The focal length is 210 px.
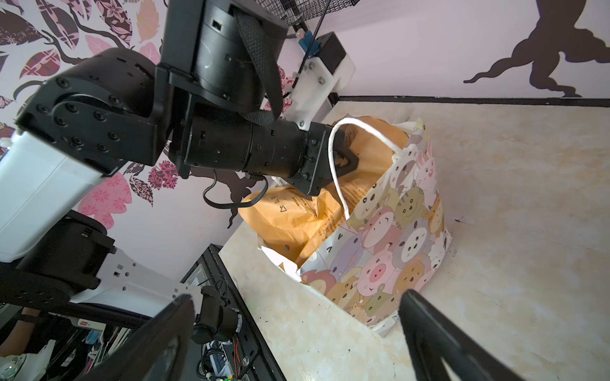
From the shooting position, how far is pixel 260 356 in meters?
0.450

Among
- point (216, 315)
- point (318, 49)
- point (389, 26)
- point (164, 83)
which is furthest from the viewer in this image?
point (389, 26)

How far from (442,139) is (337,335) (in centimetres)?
46.8

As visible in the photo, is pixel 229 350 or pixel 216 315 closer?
pixel 216 315

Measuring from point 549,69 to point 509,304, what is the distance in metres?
0.446

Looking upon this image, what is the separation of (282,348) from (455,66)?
734 millimetres

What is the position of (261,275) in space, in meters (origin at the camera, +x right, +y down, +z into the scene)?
(-0.092, 0.236, 0.569)

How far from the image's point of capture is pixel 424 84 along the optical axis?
0.619m

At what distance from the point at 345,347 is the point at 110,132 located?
0.441 m

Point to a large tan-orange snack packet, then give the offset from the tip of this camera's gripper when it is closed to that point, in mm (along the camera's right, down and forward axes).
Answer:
(290, 221), offset (-6, -4, 169)

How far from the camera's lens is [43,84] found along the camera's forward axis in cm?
12.9

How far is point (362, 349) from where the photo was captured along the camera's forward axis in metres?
0.363

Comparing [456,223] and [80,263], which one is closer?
[80,263]

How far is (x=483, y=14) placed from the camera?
0.435 meters

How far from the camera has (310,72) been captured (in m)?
0.214

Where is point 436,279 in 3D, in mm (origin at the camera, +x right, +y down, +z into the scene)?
(239, 157, 362)

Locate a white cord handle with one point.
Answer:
(330,145)

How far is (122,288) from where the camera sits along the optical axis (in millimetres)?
303

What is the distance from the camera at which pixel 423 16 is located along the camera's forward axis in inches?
19.85
